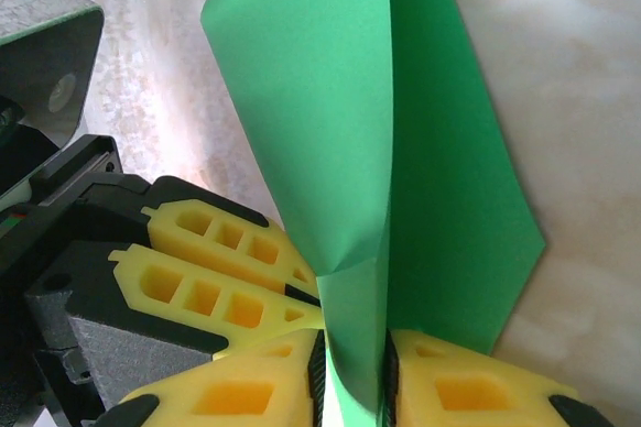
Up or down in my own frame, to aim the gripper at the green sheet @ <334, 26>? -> up
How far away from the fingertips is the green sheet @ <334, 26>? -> 7.1 centimeters
